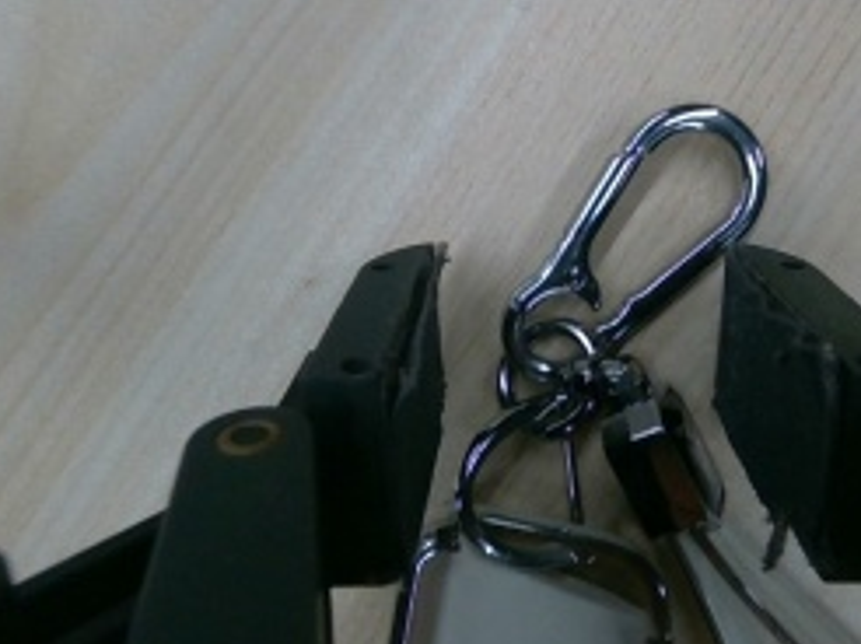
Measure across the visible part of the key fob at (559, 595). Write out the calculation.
Actual size ≈ 3.3 cm
Edge pixels: (404, 595), (649, 595)
Size in the image = 649 - 404 = 245 px
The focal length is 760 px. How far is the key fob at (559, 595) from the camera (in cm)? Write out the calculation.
Distance from the camera = focal length × actual size / size in the image = 760 × 3.3 / 245 = 10.2 cm
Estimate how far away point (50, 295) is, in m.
0.121
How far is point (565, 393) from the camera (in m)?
0.110
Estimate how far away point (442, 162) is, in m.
0.118
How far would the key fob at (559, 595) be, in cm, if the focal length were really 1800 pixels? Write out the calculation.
Distance from the camera = focal length × actual size / size in the image = 1800 × 3.3 / 245 = 24.2 cm
